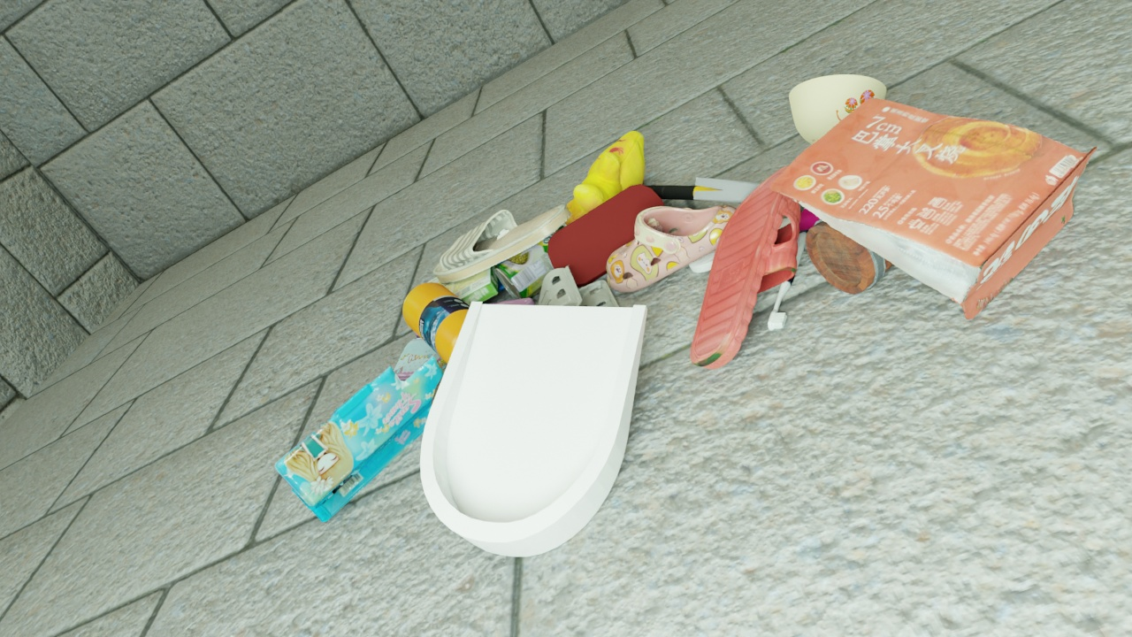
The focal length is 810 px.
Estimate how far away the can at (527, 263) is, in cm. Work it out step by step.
Edge pixels: (493, 270), (551, 236)
Actual size parallel to the image plane ≈ 9.8 cm
Size in pixels = √((551 − 493)² + (270 − 236)²) = 67 px
Depth = focal length × actual size ÷ size in pixels = 810 × 9.8 ÷ 67 = 118.5 cm
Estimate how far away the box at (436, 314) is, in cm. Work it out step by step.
Edge pixels: (401, 381), (517, 299)
Actual size parallel to the image plane ≈ 20.3 cm
Size in pixels = √((517 − 401)² + (381 − 299)²) = 142 px
Depth = focal length × actual size ÷ size in pixels = 810 × 20.3 ÷ 142 = 115.8 cm
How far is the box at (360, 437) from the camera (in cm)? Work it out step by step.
Edge pixels: (297, 496), (441, 368)
Actual size parallel to the image plane ≈ 23.8 cm
Size in pixels = √((441 − 297)² + (496 − 368)²) = 193 px
Depth = focal length × actual size ÷ size in pixels = 810 × 23.8 ÷ 193 = 99.9 cm
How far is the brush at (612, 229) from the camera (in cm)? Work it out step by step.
Edge pixels: (554, 268), (658, 196)
Actual size parallel to the image plane ≈ 17.5 cm
Size in pixels = √((658 − 554)² + (268 − 196)²) = 126 px
Depth = focal length × actual size ÷ size in pixels = 810 × 17.5 ÷ 126 = 112.5 cm
